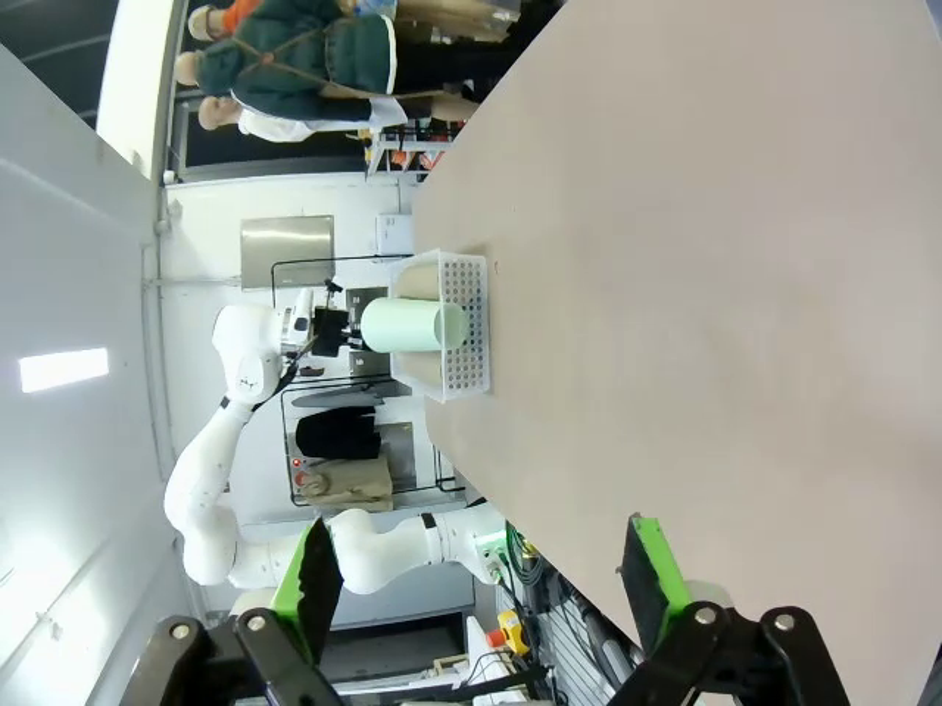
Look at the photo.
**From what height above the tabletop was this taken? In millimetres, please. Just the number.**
238

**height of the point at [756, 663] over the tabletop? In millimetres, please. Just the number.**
166

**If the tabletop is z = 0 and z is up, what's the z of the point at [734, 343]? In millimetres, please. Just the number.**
0

